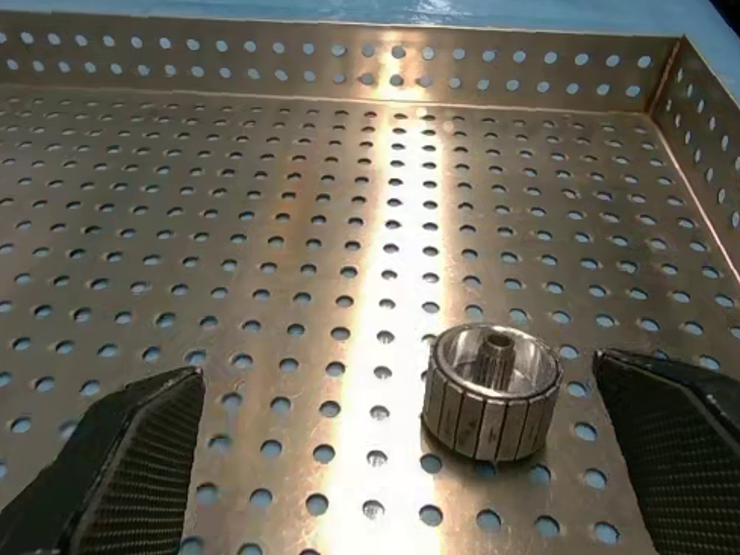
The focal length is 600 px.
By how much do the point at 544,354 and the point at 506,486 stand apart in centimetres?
3.7

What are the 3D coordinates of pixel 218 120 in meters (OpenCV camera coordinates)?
(-0.074, -0.077, 0.292)

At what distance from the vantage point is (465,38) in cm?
28.9

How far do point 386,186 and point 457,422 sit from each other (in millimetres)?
127

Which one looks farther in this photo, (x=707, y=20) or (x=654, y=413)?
(x=707, y=20)

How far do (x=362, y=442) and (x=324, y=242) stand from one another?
88mm

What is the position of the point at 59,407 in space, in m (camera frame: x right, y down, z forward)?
(-0.094, 0.039, 0.173)

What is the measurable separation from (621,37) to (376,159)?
130mm

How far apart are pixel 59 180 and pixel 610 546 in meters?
0.248

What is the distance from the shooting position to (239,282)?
0.213 m

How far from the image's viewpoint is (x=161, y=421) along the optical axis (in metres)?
0.082

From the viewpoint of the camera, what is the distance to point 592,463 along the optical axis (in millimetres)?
167

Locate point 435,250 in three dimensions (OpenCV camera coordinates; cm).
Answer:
(2.5, -1.0, 23.2)

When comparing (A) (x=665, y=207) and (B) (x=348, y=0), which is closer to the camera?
(A) (x=665, y=207)

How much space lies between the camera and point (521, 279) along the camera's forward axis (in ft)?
0.725

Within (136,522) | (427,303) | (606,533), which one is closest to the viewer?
(136,522)

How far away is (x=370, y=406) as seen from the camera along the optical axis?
0.587 feet

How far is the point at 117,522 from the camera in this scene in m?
0.066

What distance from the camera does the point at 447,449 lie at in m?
0.168

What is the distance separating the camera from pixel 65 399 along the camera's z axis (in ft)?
0.575

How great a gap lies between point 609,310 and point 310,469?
0.119 meters

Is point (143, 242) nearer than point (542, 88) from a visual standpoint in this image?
Yes

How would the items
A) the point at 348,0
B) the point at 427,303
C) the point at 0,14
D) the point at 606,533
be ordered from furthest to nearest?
the point at 348,0 → the point at 0,14 → the point at 427,303 → the point at 606,533
